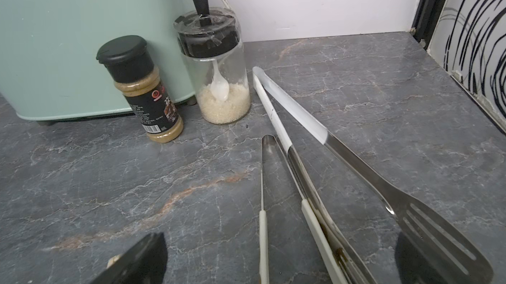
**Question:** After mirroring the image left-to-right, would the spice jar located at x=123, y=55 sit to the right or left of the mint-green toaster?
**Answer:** left

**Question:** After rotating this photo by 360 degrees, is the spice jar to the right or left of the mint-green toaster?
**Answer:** right

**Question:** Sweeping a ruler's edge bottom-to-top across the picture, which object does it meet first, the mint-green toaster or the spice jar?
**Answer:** the spice jar

